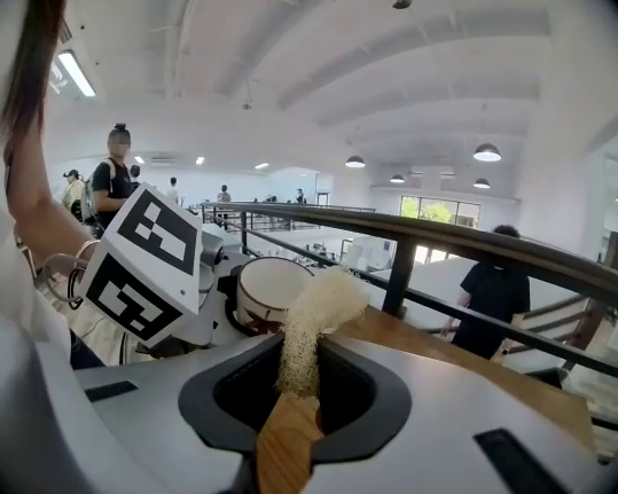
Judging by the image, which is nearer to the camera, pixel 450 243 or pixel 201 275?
pixel 201 275

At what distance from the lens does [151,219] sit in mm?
85

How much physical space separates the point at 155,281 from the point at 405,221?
0.557 m

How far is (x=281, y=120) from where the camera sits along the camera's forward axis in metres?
3.596

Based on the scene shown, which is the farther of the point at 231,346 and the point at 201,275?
the point at 201,275

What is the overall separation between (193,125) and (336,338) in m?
4.705

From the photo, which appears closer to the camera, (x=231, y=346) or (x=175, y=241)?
(x=231, y=346)

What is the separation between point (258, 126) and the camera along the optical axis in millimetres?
3517

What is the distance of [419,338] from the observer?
38.2 centimetres

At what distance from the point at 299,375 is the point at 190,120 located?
185.03 inches

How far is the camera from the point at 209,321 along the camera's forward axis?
4.33 inches

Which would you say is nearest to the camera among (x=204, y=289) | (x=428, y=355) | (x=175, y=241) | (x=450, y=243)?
(x=175, y=241)

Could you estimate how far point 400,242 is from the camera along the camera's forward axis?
0.504 m

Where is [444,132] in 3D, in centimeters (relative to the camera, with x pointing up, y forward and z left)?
(265.7, 303.2, -316.3)

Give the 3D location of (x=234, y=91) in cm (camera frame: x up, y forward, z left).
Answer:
(308.4, 256.2, 143.7)

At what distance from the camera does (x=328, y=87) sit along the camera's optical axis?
8.900 ft

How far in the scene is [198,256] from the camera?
0.111 m

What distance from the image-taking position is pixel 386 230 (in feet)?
1.740

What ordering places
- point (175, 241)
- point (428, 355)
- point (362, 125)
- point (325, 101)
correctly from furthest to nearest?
point (362, 125)
point (325, 101)
point (428, 355)
point (175, 241)

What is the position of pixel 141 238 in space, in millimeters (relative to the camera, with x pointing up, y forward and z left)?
(4, 71, 90)

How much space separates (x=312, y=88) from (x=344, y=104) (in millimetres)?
785

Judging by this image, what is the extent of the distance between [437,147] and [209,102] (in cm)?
554.2

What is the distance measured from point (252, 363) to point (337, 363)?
0.130 feet
